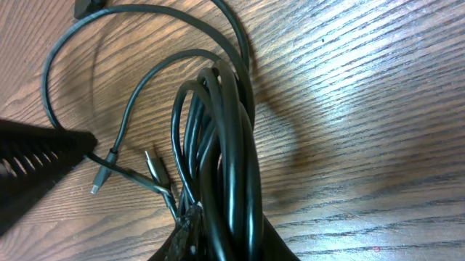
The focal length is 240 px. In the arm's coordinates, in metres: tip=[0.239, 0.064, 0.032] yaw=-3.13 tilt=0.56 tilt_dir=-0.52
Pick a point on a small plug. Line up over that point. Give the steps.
Small plug: pixel (104, 172)
Spot straight below the gripper: (267, 180)
Gap right in the picture ≈ -0.142 m
Gap up in the picture ≈ -0.019 m, ignoring height (the point only appears above the landing spot because of the viewpoint)
Picture right, in the arm's axes = (cos(yaw), sin(yaw)) = (cos(-3.13), sin(-3.13)) = (-1.000, -0.012)
Picture up, in the arm's axes = (-sin(yaw), cos(yaw)) = (0.012, -1.000)
Move = gap right × picture right + gap up × picture up = -0.142 × (-1.000, -0.012) + (-0.019) × (0.012, -1.000) = (0.142, 0.021) m
Goal = tip + move = (0.239, 0.064) + (0.142, 0.021) = (0.381, 0.085) m
Distance to move = √(0.142² + 0.021²) = 0.144 m
Lined up to begin with (within 0.02 m)? 0.144 ≥ 0.02, so no
